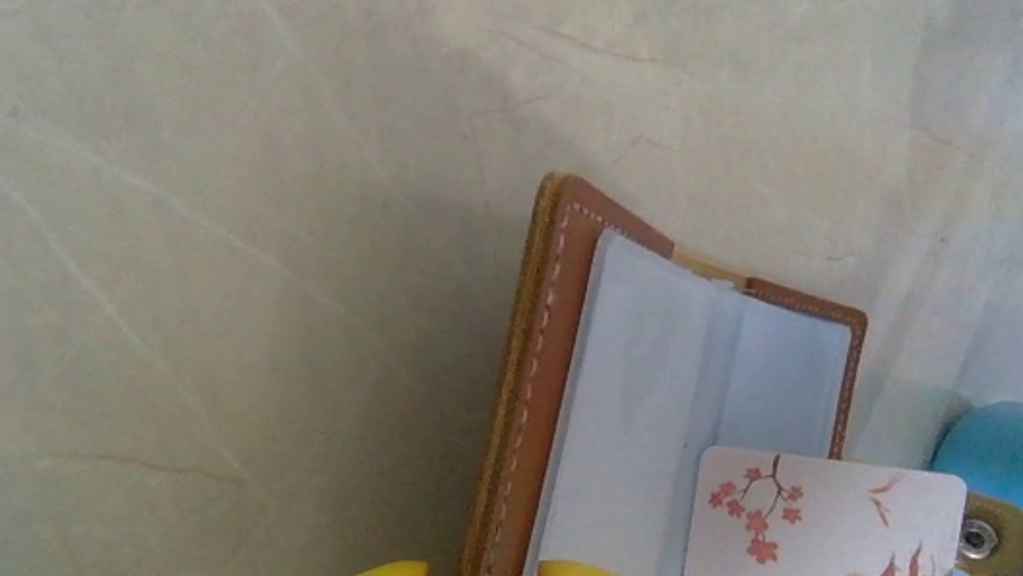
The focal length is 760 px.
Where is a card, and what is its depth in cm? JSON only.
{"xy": [822, 549], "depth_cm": 15.4}
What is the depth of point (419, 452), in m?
0.119
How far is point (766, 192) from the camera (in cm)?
17.8
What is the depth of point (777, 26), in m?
0.172
